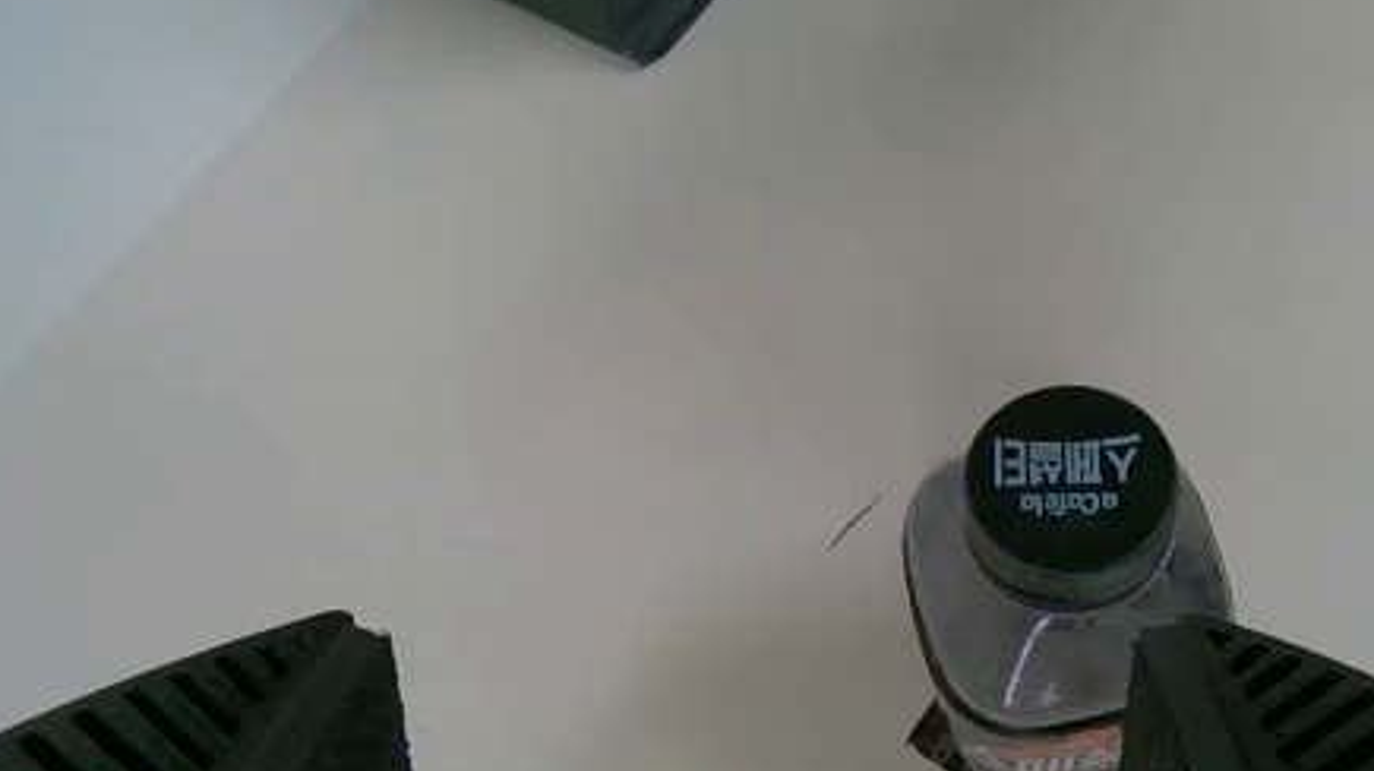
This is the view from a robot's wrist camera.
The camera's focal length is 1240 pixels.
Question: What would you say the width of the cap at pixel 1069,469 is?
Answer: 0.036 metres

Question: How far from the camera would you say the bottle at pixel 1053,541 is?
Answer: 0.215 metres

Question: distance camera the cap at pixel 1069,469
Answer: 0.219 metres

